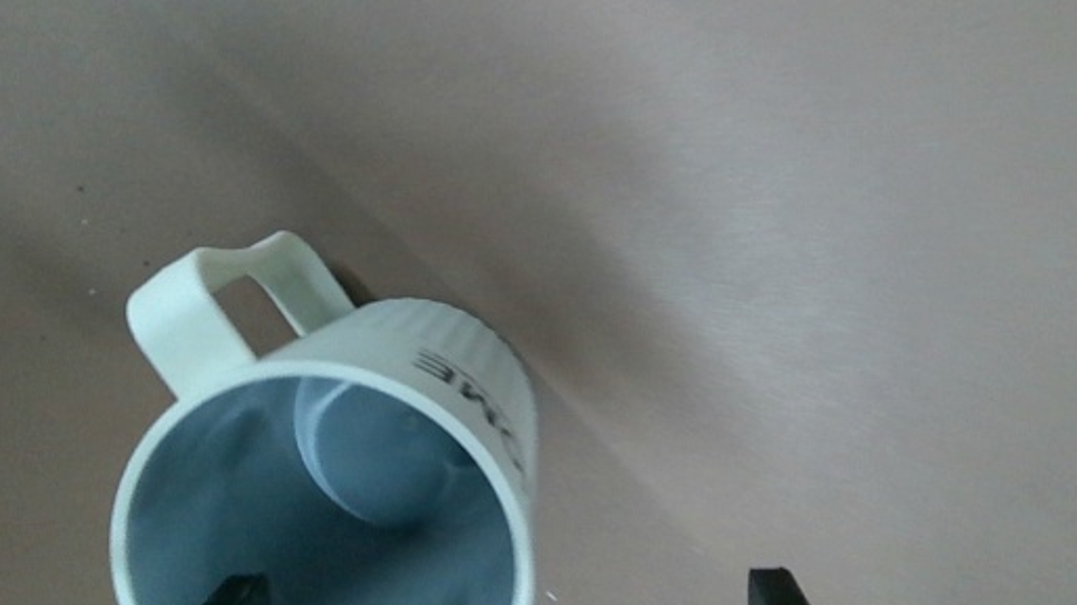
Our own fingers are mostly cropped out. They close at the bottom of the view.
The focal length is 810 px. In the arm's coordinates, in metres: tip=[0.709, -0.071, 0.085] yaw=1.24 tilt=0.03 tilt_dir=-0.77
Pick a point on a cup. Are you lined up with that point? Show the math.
Cup: at (342, 539)
Where the gripper would land: (513, 582)
Offset right in the image ≈ -0.053 m
Offset up in the image ≈ -0.019 m (measured in the arm's xy plane; from this camera angle, the point appears above the landing spot)
Image right, in the arm's axes = (cos(yaw), sin(yaw)) = (cos(1.24), sin(1.24)) = (0.325, 0.946)
Image up, in the arm's axes = (-sin(yaw), cos(yaw)) = (-0.946, 0.325)
Move = offset right · image right + offset up · image up = -0.053 · (0.325, 0.946) + (-0.019) · (-0.946, 0.325) = (0.001, -0.056) m
Target = tip + move = (0.709, -0.071) + (0.001, -0.056) = (0.710, -0.127) m
Length of the move = √(0.001² + (-0.056)²) = 0.056 m
Lined up (within 0.02 m)? 0.056 ≥ 0.02, so no
